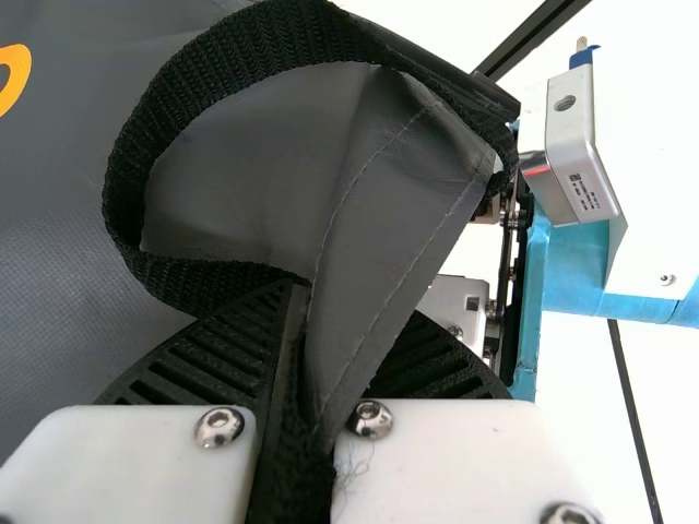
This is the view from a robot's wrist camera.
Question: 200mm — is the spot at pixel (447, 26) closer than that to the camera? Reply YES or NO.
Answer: NO

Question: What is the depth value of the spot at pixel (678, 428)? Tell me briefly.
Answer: Around 516mm.

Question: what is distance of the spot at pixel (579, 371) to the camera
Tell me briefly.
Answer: Maybe 470mm.

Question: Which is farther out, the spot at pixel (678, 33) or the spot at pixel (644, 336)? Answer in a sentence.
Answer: The spot at pixel (644, 336) lies farther out.

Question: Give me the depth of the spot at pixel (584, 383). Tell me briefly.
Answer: Roughly 469mm from the viewpoint.

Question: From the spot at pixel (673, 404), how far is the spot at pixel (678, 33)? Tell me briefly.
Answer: Straight line: 428mm.

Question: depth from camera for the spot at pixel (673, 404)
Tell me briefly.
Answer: Close to 524mm.

